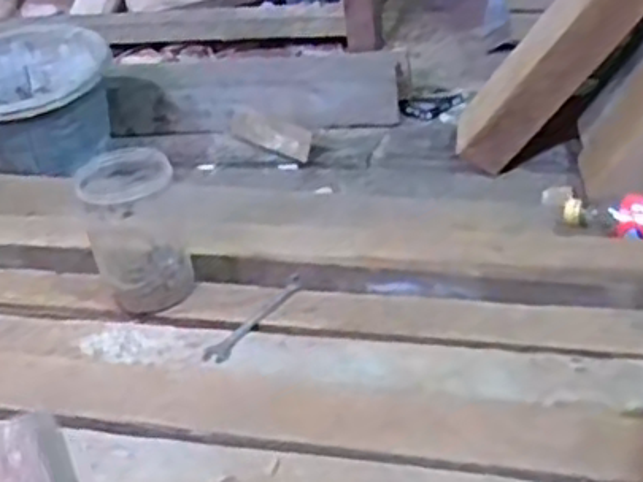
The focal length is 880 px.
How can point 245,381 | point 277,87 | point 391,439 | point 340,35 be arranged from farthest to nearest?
point 340,35 → point 277,87 → point 245,381 → point 391,439

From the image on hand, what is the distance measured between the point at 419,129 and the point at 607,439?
0.89 m

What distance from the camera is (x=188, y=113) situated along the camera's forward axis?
1634mm

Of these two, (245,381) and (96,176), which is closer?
(245,381)

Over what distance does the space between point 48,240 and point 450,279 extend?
56.5 centimetres

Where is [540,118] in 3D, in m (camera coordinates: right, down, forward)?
(0.325, -0.183, 1.308)

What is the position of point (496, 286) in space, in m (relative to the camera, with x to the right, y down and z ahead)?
(0.193, 0.050, 0.976)

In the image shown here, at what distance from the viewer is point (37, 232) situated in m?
1.22

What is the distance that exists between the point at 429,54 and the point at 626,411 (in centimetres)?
123.4

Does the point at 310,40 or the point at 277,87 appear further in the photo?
the point at 310,40

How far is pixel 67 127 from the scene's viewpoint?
4.629ft

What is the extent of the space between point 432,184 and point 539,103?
233 mm

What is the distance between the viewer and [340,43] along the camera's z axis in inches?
73.27

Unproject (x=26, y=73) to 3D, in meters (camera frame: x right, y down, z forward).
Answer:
(-0.526, -0.298, 1.573)

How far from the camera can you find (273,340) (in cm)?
89.6

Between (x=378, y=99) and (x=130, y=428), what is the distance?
894 mm

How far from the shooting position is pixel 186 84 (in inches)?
63.02

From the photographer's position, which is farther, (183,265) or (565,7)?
(565,7)

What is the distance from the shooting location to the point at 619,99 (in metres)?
1.22

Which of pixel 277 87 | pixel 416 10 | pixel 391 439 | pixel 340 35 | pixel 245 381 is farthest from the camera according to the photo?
pixel 416 10

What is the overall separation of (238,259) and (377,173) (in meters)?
0.49

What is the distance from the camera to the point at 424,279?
0.99 meters

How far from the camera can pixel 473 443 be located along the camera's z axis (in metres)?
0.75
